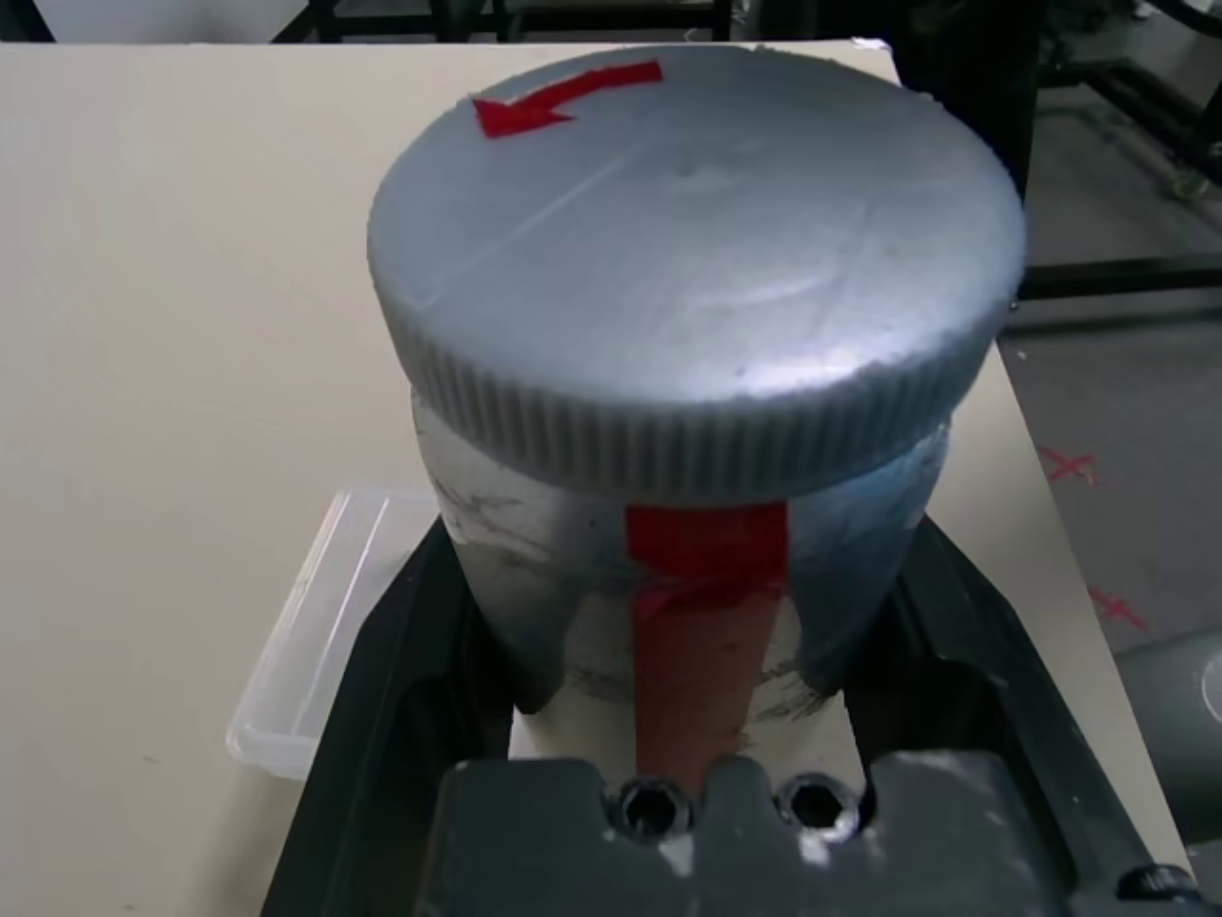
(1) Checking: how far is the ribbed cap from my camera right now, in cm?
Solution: About 5.8 cm from the camera.
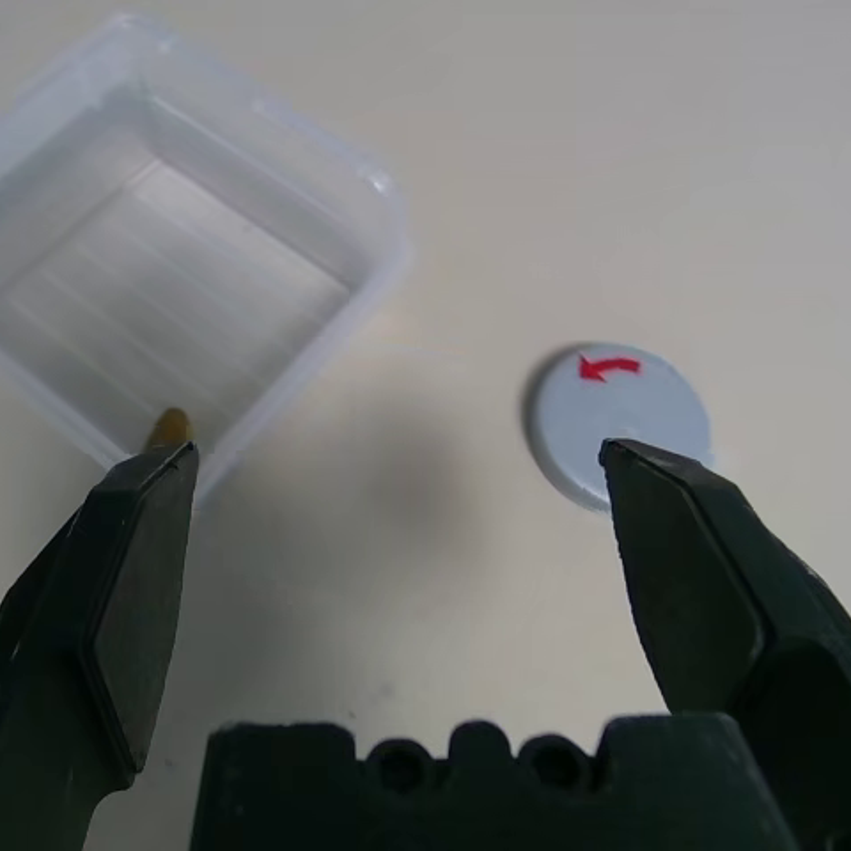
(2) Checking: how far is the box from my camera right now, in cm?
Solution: About 21.7 cm from the camera.
